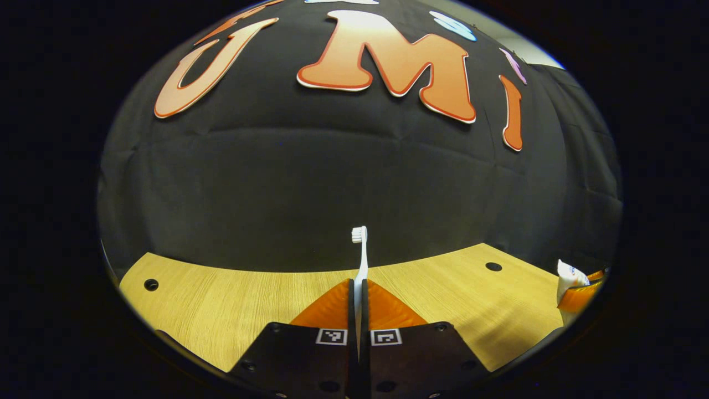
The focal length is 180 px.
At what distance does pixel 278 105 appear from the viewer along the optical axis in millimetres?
229

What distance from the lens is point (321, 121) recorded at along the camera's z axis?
0.838ft

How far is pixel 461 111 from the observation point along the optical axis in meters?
0.29

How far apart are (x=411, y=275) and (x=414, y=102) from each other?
42.1 cm

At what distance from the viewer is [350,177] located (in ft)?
0.98

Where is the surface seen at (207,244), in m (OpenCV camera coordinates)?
(-0.315, 0.100, 0.275)

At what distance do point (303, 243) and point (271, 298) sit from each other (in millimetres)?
145

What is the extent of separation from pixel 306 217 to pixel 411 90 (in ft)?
1.12

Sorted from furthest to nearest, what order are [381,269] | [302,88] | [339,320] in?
[381,269] > [302,88] > [339,320]

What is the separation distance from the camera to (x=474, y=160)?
350 mm

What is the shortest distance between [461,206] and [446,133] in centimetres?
20.7

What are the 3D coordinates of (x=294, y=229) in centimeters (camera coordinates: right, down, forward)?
(-10.9, 5.5, 31.0)

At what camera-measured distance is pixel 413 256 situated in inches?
16.19

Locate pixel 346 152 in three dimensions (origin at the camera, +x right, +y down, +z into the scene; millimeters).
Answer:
(-13, -95, 283)

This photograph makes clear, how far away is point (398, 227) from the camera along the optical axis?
0.36m

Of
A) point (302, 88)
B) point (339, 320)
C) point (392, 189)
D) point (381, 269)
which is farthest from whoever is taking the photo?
point (381, 269)

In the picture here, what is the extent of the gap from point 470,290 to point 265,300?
1.417 feet

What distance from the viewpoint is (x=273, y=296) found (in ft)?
0.89

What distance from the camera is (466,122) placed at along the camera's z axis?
30.5 centimetres

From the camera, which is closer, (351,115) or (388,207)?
(351,115)

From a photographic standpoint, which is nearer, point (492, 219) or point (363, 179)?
point (363, 179)

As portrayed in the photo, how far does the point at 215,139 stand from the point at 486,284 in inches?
26.41

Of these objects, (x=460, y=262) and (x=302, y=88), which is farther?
(x=460, y=262)
